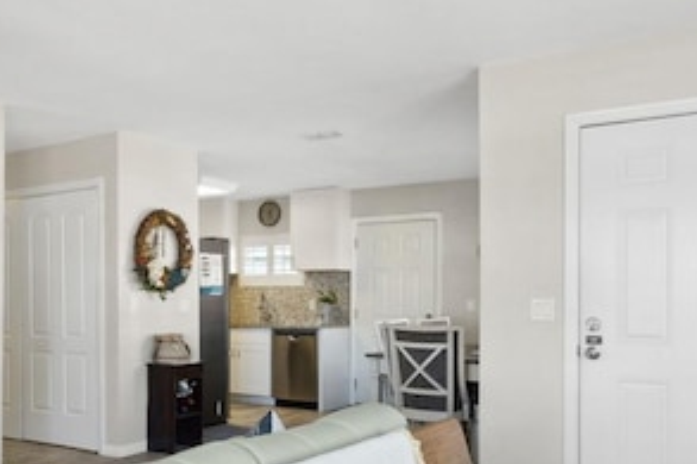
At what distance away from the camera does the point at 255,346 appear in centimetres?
836

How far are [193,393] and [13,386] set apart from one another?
155cm

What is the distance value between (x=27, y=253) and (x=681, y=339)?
4597mm

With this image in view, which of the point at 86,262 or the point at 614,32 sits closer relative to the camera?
the point at 614,32

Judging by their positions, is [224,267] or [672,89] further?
[224,267]

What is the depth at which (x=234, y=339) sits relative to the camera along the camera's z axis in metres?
8.52

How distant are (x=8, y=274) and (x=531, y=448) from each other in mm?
4256

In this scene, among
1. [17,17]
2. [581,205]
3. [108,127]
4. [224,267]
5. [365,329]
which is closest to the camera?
[17,17]

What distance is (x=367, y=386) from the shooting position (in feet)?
27.5

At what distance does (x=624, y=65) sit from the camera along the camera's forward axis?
3915 millimetres

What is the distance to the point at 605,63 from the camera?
3.96 metres

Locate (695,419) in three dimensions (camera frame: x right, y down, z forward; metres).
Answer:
(1.53, 0.86, 3.62)

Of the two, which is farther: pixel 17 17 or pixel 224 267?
pixel 224 267

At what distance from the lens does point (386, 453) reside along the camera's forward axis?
176 centimetres

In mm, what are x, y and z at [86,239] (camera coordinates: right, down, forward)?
(-1970, 52, 5478)

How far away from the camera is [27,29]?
3.40 m

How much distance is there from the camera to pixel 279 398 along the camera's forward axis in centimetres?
822

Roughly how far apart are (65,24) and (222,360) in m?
3.90

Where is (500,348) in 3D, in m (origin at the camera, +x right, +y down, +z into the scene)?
(0.76, 0.62, 4.04)

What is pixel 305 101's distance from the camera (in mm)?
4835

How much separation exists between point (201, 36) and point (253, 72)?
2.01ft

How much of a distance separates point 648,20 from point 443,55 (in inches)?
35.6

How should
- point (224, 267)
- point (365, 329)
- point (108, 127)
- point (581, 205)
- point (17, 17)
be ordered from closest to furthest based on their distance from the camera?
point (17, 17)
point (581, 205)
point (108, 127)
point (224, 267)
point (365, 329)
